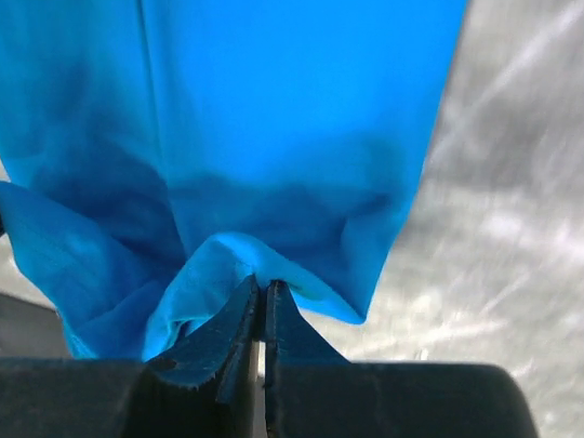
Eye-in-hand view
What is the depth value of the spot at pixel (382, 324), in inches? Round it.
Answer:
10 in
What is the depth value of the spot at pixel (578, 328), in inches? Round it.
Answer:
8 in
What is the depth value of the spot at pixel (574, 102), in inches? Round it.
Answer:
6 in
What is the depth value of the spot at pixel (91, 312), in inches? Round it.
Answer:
7 in
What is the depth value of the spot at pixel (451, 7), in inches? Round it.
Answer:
6 in
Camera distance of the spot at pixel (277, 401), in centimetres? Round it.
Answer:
3 cm
